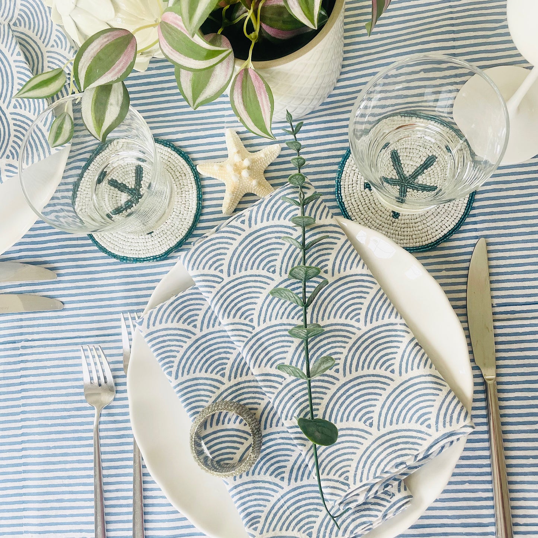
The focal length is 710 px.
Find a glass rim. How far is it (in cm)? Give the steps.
Location: (447, 60)
Opposite edges: (373, 76), (506, 146)
Apparent span = sqrt((506 - 373)**2 + (146 - 76)**2) = 150 px
Physical span ~ 10.0 cm
Distance = focal length * physical span / apparent span = 710 * 10.0 / 150 = 47.3 cm
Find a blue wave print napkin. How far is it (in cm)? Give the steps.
Location: (355, 334)
Opposite edges: (231, 219), (417, 464)
Apparent span = sqrt((417 - 231)**2 + (464 - 219)**2) = 308 px
Physical span ~ 21.1 cm
Distance = focal length * physical span / apparent span = 710 * 21.1 / 308 = 48.6 cm
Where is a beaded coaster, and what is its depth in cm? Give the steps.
Location: (392, 220)
Opposite edges: (336, 188), (455, 231)
Apparent span = sqrt((455 - 336)**2 + (231 - 188)**2) = 127 px
Physical span ~ 9.4 cm
Distance = focal length * physical span / apparent span = 710 * 9.4 / 127 = 52.6 cm
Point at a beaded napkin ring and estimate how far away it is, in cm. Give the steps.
Location: (203, 453)
Opposite edges: (217, 476), (233, 402)
Apparent span = sqrt((233 - 217)**2 + (476 - 402)**2) = 76 px
Physical span ~ 5.2 cm
Distance = focal length * physical span / apparent span = 710 * 5.2 / 76 = 48.6 cm
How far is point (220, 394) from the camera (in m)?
0.50
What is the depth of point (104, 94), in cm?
40.7
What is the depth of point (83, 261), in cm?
56.0
